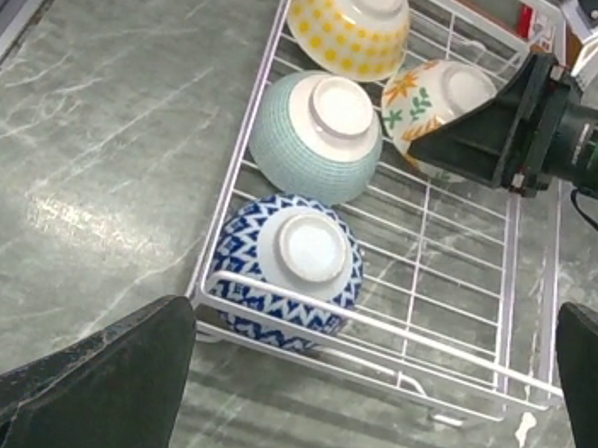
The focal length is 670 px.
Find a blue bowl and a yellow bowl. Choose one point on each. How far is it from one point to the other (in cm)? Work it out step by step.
Blue bowl: at (317, 142), depth ≈ 49.0 cm
Yellow bowl: at (348, 7), depth ≈ 54.9 cm
Difference in the image plane ≈ 12.1 cm
Depth difference = 54.9 - 49.0 = 5.9 cm
Straight-line distance = √(difference in the image plane² + depth difference²) = √(12.1² + 5.9²) = 13.5 cm
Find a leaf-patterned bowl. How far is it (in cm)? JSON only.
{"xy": [435, 92], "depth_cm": 56.0}
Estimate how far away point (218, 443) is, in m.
0.47
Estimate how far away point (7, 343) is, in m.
0.43
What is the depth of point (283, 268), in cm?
43.4
